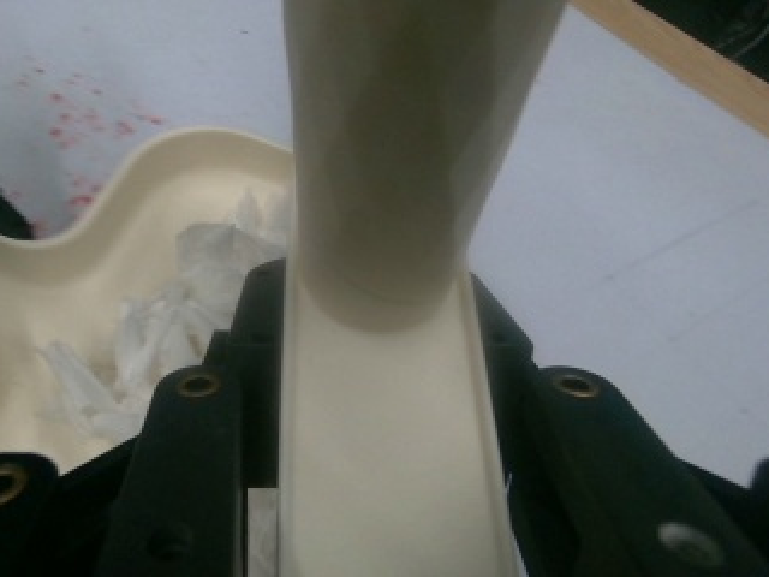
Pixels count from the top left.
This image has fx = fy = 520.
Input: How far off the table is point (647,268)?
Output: Its height is 0.0 cm.
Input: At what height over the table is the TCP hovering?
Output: The tips are 5.2 cm up.
